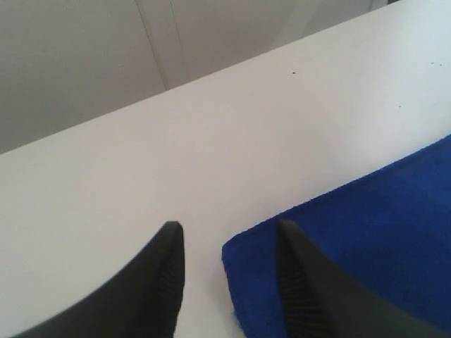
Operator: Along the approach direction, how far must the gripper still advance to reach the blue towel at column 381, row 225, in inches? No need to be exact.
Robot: 4
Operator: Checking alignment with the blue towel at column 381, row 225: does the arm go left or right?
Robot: right
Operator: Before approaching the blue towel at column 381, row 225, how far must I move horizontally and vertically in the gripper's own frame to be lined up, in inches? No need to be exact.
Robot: 4 to the right and 2 down
